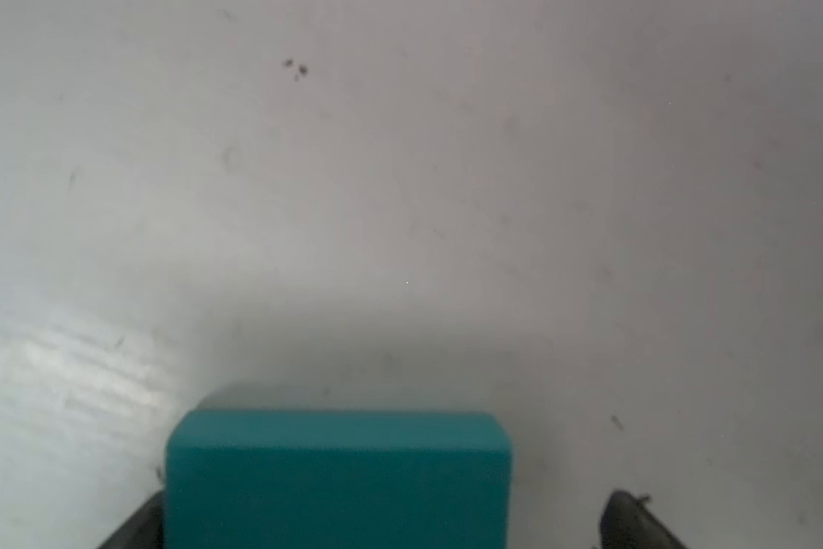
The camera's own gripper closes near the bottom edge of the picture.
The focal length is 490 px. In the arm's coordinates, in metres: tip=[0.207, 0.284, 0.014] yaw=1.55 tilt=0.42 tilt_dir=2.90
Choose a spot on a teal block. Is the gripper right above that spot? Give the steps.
Teal block: pixel (337, 504)
Going straight down, the gripper lands at: (403, 523)
Offset right in the picture ≈ -0.013 m
Offset up in the picture ≈ 0.010 m
Picture right, in the arm's axes = (cos(yaw), sin(yaw)) = (cos(1.55), sin(1.55)) = (0.021, 1.000)
Picture up, in the arm's axes = (-sin(yaw), cos(yaw)) = (-1.000, 0.021)
Move = offset right × picture right + offset up × picture up = -0.013 × (0.021, 1.000) + 0.010 × (-1.000, 0.021) = (-0.010, -0.013) m
Target = tip + move = (0.207, 0.284) + (-0.010, -0.013) = (0.197, 0.271) m
Length of the move = √((-0.010)² + (-0.013)²) = 0.016 m
Lined up (within 0.02 m)? 0.016 < 0.02, so yes
